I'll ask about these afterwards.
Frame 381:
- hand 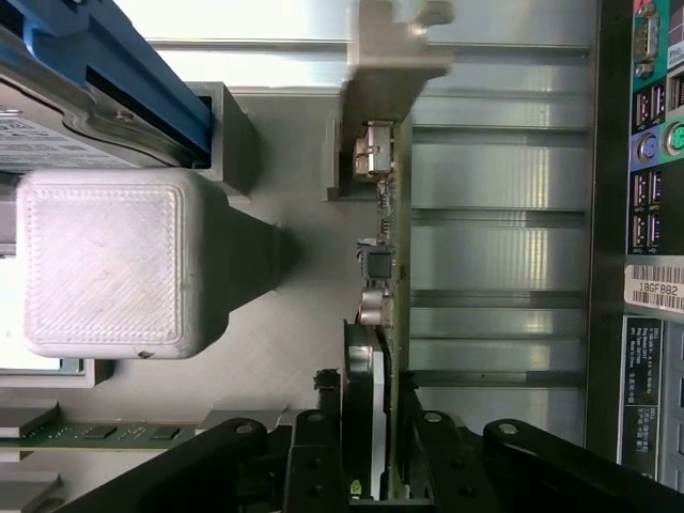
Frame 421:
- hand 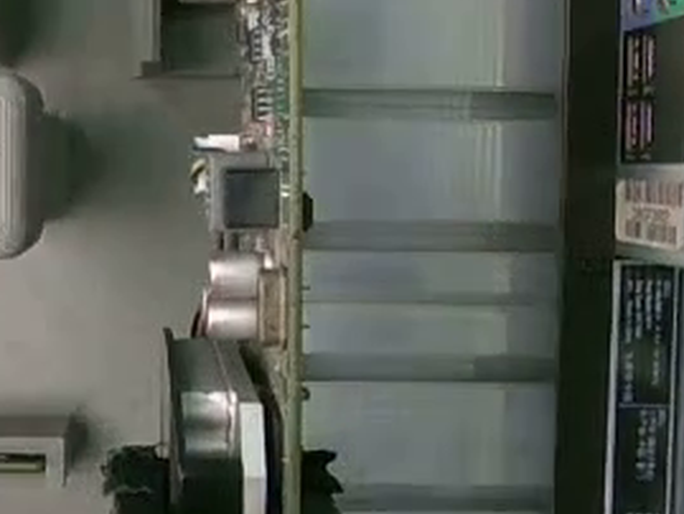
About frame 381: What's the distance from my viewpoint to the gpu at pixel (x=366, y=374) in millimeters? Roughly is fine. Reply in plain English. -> Somewhere near 125 mm.
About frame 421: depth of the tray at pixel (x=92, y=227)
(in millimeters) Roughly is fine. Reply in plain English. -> Approximately 288 mm.
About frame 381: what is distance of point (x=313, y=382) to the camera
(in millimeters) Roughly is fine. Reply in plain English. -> Roughly 203 mm from the viewpoint.
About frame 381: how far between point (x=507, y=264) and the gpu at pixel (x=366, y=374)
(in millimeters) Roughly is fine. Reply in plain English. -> Close to 114 mm.
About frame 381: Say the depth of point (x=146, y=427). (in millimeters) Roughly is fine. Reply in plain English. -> Approximately 196 mm.
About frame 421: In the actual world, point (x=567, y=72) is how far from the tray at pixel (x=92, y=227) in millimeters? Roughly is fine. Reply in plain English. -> roughly 143 mm
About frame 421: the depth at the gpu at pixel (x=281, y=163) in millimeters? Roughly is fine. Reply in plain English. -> 138 mm from the camera.
